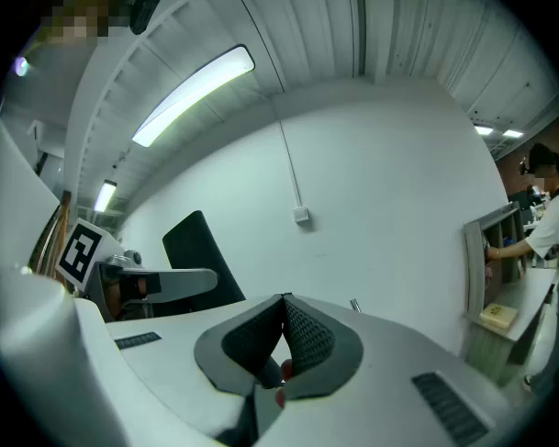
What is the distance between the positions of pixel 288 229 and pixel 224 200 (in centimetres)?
60.7

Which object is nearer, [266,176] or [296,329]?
[296,329]

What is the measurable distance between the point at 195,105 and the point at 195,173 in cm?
73.7

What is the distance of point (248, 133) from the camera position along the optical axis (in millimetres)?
1155

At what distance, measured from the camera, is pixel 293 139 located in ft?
3.239

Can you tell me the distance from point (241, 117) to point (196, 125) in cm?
55.1

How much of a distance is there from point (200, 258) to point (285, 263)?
0.740m

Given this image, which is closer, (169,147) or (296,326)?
(296,326)

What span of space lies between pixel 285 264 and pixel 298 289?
17.8cm

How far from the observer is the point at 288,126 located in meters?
1.024

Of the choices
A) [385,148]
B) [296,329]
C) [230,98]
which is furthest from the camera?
[230,98]

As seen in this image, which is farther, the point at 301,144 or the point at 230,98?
the point at 230,98

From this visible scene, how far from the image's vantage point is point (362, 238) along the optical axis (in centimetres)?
74.0

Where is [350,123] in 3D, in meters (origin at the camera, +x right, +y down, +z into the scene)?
(0.544, -0.779, 0.860)

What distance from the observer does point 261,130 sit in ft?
3.639

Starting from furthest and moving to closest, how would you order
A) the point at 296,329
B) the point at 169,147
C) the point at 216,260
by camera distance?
1. the point at 169,147
2. the point at 216,260
3. the point at 296,329

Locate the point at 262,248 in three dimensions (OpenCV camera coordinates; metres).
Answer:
(-0.112, 0.169, 0.930)

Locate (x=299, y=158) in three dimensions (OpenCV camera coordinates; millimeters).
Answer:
(145, -475, 944)

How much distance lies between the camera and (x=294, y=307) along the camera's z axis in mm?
90

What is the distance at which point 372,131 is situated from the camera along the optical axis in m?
0.796

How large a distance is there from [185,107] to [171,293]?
142.5 cm

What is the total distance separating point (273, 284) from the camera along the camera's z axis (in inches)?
34.12

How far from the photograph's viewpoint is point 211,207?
114.5 centimetres
